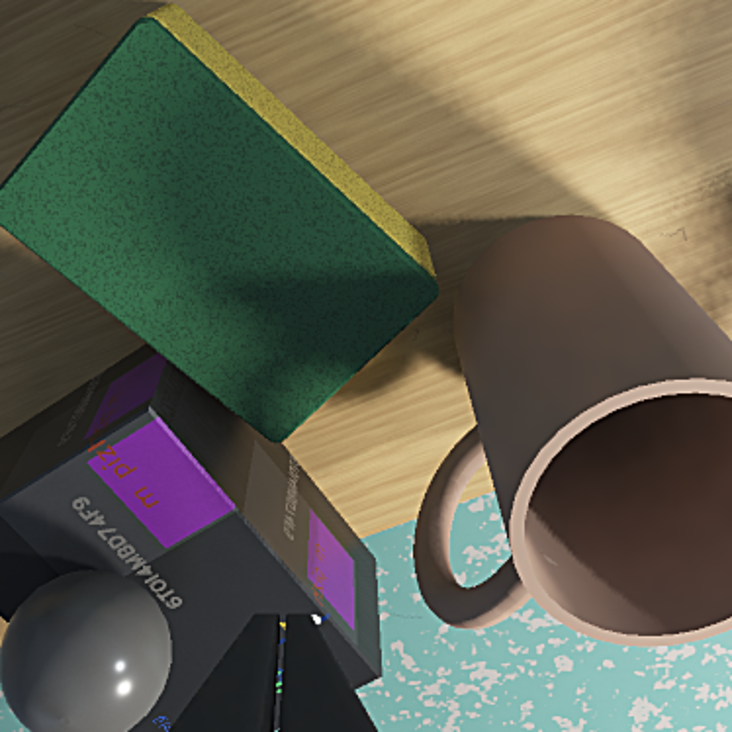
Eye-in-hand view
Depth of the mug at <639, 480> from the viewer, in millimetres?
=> 256 mm
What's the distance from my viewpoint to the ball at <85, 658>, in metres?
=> 0.222 m
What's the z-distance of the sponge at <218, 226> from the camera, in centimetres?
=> 23.1 cm
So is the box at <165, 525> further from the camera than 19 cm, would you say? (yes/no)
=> Yes
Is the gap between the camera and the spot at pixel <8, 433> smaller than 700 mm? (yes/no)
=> Yes
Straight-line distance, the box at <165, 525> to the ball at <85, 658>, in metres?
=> 0.041 m
